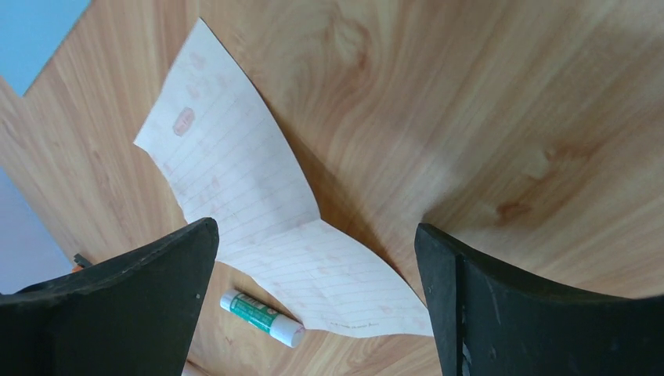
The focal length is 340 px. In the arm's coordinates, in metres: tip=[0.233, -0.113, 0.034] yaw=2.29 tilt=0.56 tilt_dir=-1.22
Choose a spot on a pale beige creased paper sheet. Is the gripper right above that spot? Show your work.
Pale beige creased paper sheet: pixel (211, 139)
Spot straight below the gripper: (341, 196)
Error right in the image ≈ -0.084 m
Error up in the image ≈ 0.009 m
Image right, in the arm's axes = (cos(yaw), sin(yaw)) = (cos(2.29), sin(2.29)) = (-0.659, 0.752)
Image up, in the arm's axes = (-sin(yaw), cos(yaw)) = (-0.752, -0.659)
Move = error right × image right + error up × image up = -0.084 × (-0.659, 0.752) + 0.009 × (-0.752, -0.659) = (0.049, -0.069) m
Target = tip + move = (0.233, -0.113) + (0.049, -0.069) = (0.282, -0.182) m
Distance to move = √(0.049² + (-0.069)²) = 0.085 m
Lined up (within 0.02 m)? 0.085 ≥ 0.02, so no
